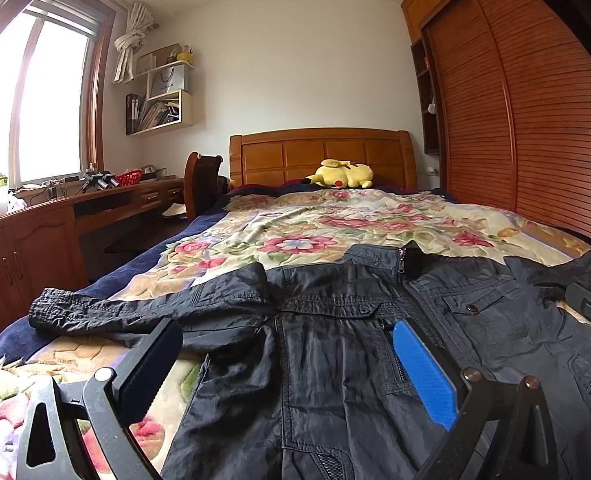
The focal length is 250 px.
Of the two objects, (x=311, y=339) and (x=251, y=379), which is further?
(x=311, y=339)

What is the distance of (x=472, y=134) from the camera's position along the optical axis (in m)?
1.097

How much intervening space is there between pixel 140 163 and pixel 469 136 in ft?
8.114

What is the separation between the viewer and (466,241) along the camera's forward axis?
0.608 m

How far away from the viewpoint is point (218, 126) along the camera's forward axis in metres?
1.815

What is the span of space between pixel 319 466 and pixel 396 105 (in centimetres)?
220.4

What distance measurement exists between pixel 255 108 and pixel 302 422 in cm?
203.0

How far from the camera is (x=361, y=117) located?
1.775 metres

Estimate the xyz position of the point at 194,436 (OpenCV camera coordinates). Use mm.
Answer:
(-72, 143, 130)

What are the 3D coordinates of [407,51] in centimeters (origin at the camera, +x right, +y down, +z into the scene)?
(99.6, -166.7, 158.2)

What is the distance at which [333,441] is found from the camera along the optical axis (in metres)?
0.144

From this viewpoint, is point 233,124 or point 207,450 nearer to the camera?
point 207,450

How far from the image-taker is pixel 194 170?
3.662ft

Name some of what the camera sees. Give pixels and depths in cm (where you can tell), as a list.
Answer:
- bed (334,223)
- dark jacket (334,365): 22.9 cm

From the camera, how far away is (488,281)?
0.333 m

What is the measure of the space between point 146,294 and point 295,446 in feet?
1.316

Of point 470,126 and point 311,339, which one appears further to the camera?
point 470,126

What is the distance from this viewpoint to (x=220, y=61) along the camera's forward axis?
1.646m
